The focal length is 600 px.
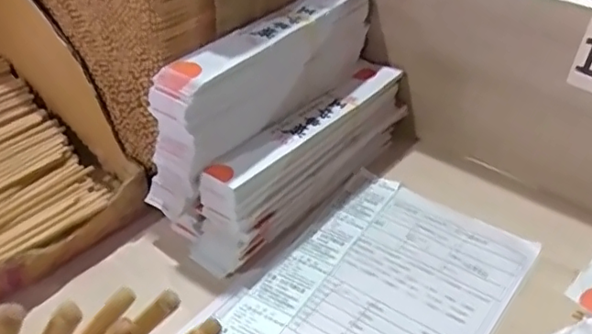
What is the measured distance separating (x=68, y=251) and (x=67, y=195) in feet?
0.238

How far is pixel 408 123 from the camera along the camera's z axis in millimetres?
728

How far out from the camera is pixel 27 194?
59.3cm

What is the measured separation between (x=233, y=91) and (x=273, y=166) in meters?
0.080

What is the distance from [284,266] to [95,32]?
0.297 m

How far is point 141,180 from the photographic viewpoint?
0.592 m

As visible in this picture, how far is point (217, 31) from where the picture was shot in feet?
1.911

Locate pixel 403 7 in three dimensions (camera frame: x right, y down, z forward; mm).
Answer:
(120, -177, 673)

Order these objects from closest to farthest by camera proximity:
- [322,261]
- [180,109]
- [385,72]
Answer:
[180,109] → [322,261] → [385,72]

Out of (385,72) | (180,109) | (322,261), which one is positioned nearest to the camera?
(180,109)

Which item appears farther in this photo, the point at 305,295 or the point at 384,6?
the point at 384,6

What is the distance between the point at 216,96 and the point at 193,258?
153 millimetres

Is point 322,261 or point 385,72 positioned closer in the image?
point 322,261

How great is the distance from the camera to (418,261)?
57.1cm

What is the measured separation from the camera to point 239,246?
548mm

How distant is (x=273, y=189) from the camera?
0.573 metres

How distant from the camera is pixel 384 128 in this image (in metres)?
0.695

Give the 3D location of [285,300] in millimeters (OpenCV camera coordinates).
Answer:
(-9, 118, 535)

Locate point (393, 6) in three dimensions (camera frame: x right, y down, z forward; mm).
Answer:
(110, -180, 680)

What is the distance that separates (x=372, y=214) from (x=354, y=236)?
0.039 metres

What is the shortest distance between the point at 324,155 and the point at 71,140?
0.279 m

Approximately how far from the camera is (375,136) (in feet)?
2.252

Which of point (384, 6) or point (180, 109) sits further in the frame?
point (384, 6)
